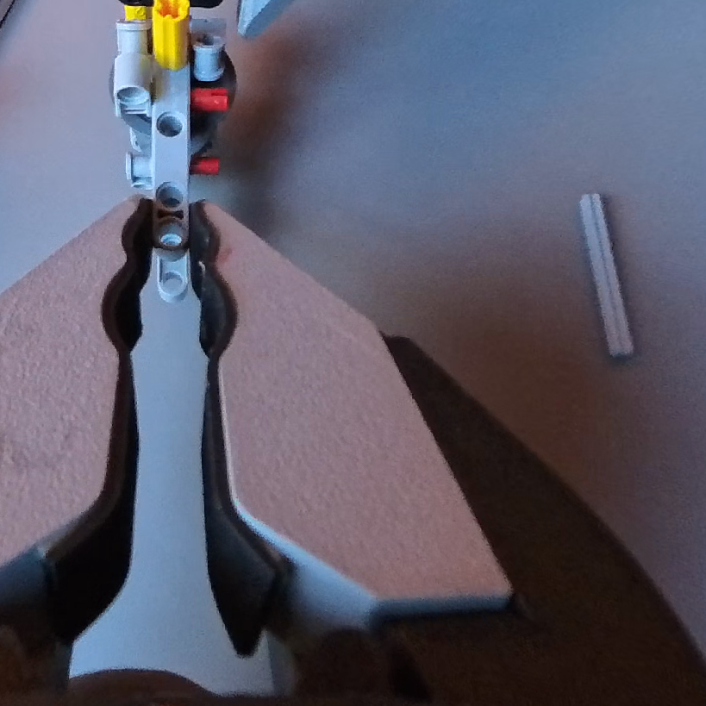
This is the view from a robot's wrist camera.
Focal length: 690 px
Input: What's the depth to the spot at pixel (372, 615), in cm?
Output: Estimated at 6.9 cm.
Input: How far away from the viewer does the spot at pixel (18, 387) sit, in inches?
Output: 3.1 in, roughly.
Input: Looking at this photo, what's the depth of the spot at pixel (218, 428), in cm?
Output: Estimated at 8.1 cm.
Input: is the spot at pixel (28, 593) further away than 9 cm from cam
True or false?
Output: false
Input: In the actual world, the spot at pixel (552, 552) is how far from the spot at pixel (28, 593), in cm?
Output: About 5.1 cm.
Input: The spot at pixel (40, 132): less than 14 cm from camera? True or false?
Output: false
